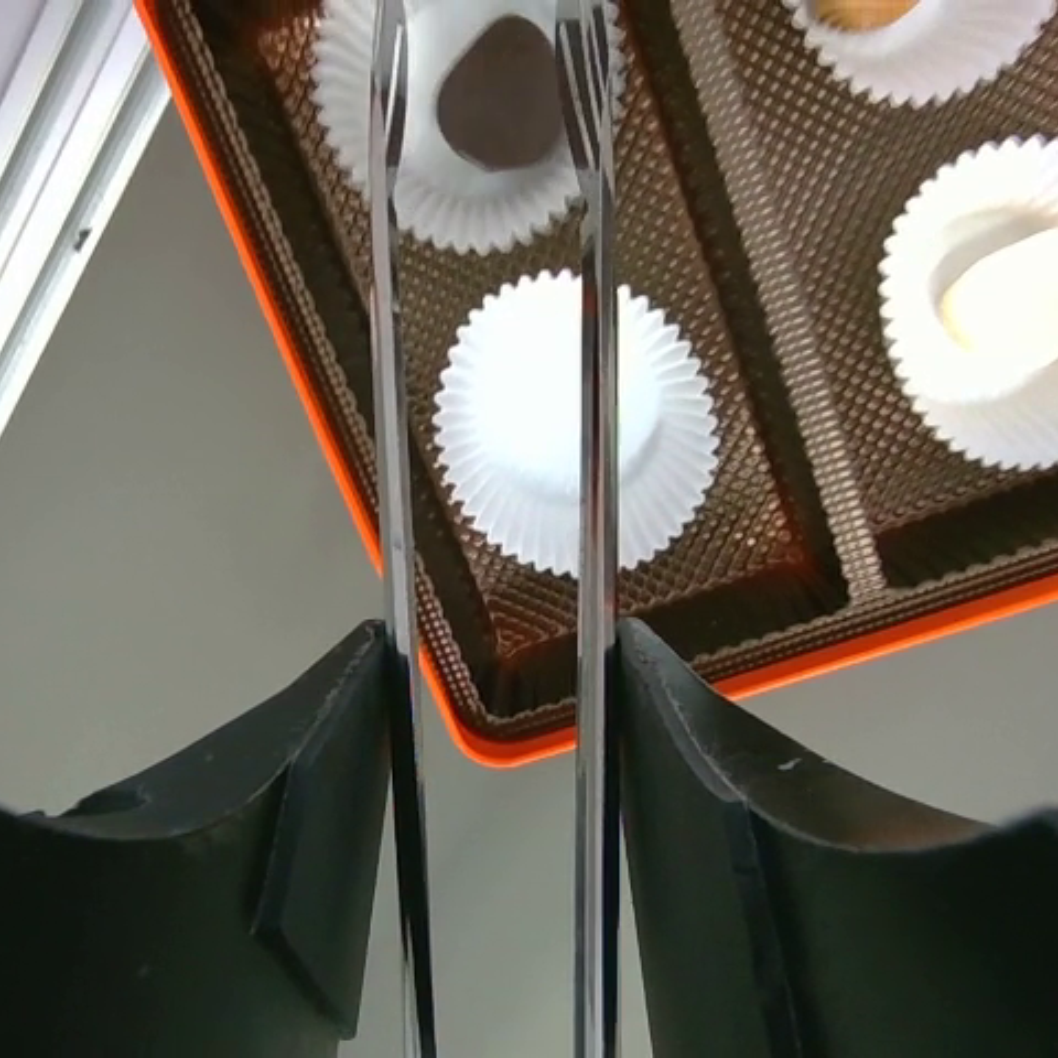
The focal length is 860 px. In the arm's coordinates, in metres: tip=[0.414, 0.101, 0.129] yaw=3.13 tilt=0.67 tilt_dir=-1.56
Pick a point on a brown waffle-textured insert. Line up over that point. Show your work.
Brown waffle-textured insert: at (840, 527)
Going straight down, the gripper lands at: (509, 547)
Error right in the image ≈ 0.079 m
Error up in the image ≈ 0.008 m
Image right, in the arm's axes = (cos(yaw), sin(yaw)) = (cos(3.13), sin(3.13)) = (-1.000, 0.012)
Image up, in the arm's axes = (-sin(yaw), cos(yaw)) = (-0.012, -1.000)
Move = error right × image right + error up × image up = 0.079 × (-1.000, 0.012) + 0.008 × (-0.012, -1.000) = (-0.079, -0.007) m
Target = tip + move = (0.414, 0.101) + (-0.079, -0.007) = (0.335, 0.094) m
Distance to move = √((-0.079)² + (-0.007)²) = 0.079 m
Lined up before the move (within 0.02 m)? 0.079 ≥ 0.02, so no
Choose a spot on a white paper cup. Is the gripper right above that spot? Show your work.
White paper cup: at (1017, 188)
Going straight down, the gripper lands at: (509, 547)
Error right in the image ≈ 0.116 m
Error up in the image ≈ 0.085 m
Image right, in the arm's axes = (cos(yaw), sin(yaw)) = (cos(3.13), sin(3.13)) = (-1.000, 0.012)
Image up, in the arm's axes = (-sin(yaw), cos(yaw)) = (-0.012, -1.000)
Move = error right × image right + error up × image up = 0.116 × (-1.000, 0.012) + 0.085 × (-0.012, -1.000) = (-0.117, -0.084) m
Target = tip + move = (0.414, 0.101) + (-0.117, -0.084) = (0.297, 0.017) m
Distance to move = √((-0.117)² + (-0.084)²) = 0.144 m
Lined up (within 0.02 m)? 0.144 ≥ 0.02, so no
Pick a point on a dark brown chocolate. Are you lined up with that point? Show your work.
Dark brown chocolate: at (508, 54)
Going straight down, the gripper lands at: (509, 547)
Error right in the image ≈ 0.001 m
Error up in the image ≈ 0.104 m
Image right, in the arm's axes = (cos(yaw), sin(yaw)) = (cos(3.13), sin(3.13)) = (-1.000, 0.012)
Image up, in the arm's axes = (-sin(yaw), cos(yaw)) = (-0.012, -1.000)
Move = error right × image right + error up × image up = 0.001 × (-1.000, 0.012) + 0.104 × (-0.012, -1.000) = (-0.002, -0.104) m
Target = tip + move = (0.414, 0.101) + (-0.002, -0.104) = (0.412, -0.003) m
Distance to move = √((-0.002)² + (-0.104)²) = 0.104 m
Lined up (within 0.02 m)? 0.104 ≥ 0.02, so no
